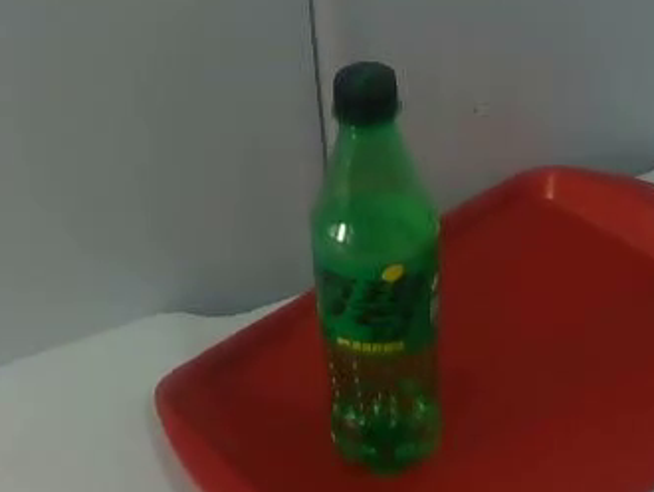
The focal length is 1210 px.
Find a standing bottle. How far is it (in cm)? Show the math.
Location: (377, 326)
Edge pixels: (314, 270), (439, 265)
Apparent size = √((439 − 314)² + (270 − 265)²) = 125 px
Actual size ≈ 6.2 cm
Depth = focal length × actual size ÷ apparent size = 1210 × 6.2 ÷ 125 = 60.0 cm
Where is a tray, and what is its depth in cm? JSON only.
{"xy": [617, 346], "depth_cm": 75.5}
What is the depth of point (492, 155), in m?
0.858
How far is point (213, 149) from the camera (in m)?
0.758
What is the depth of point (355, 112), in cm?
54.4
